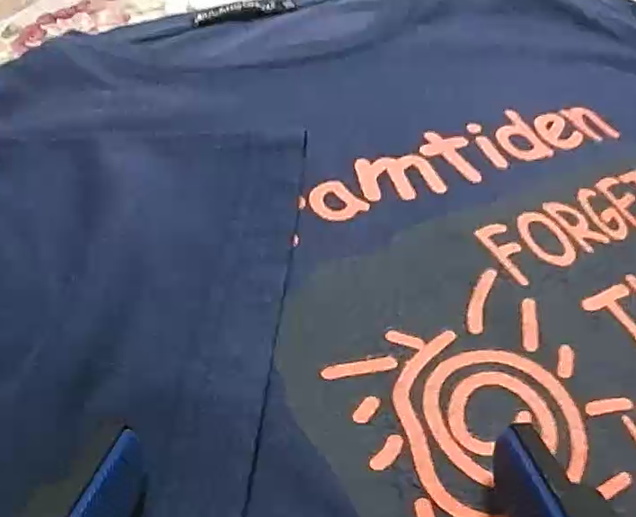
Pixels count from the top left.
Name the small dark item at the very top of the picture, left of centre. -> a clothing label
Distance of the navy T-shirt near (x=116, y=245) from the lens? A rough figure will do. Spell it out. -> Sixteen centimetres.
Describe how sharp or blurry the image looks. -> slightly soft and grainy
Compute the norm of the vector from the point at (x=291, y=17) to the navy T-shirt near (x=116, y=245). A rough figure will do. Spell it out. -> Eighteen centimetres.
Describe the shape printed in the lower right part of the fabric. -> an orange spiral sun with rays
